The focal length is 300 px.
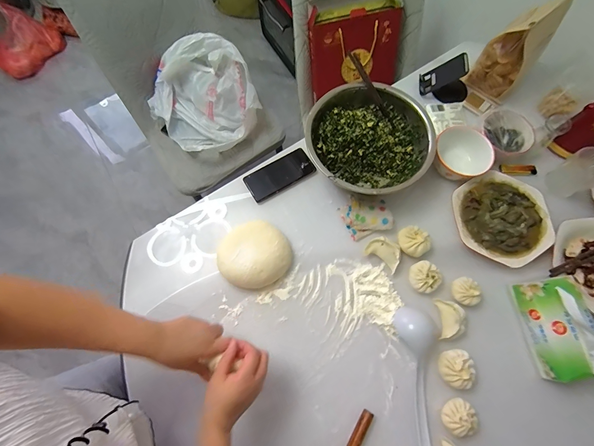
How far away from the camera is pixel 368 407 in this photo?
0.565 meters

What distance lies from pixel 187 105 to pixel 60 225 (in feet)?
3.323

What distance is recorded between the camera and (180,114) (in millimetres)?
1048

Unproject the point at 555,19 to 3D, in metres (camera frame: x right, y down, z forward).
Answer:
(0.561, -0.444, 0.652)

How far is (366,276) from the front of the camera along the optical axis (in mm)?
639

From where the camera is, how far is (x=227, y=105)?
1.003 m

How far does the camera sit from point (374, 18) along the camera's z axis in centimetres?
90.9

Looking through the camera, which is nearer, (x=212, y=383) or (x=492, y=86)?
(x=212, y=383)

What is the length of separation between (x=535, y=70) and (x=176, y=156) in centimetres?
112.2

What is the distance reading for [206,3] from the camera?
1019 millimetres

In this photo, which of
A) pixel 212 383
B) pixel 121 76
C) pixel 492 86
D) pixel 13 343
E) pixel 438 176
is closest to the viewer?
pixel 13 343

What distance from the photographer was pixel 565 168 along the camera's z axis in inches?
26.75

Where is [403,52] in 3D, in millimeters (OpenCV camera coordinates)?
(367, -589, 1028)

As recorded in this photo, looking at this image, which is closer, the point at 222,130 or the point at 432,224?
the point at 432,224

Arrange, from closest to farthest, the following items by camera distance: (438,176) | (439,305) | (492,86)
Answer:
(439,305) < (438,176) < (492,86)

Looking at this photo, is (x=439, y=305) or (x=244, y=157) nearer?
(x=439, y=305)

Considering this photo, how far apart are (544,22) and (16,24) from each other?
2.647 m

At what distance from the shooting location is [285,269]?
616mm

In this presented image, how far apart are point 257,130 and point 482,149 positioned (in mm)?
748

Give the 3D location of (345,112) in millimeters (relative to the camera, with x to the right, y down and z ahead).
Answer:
(110, -254, 684)

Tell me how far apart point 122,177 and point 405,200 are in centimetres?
148.8

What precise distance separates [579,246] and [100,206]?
72.02 inches

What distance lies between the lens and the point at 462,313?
23.10 inches
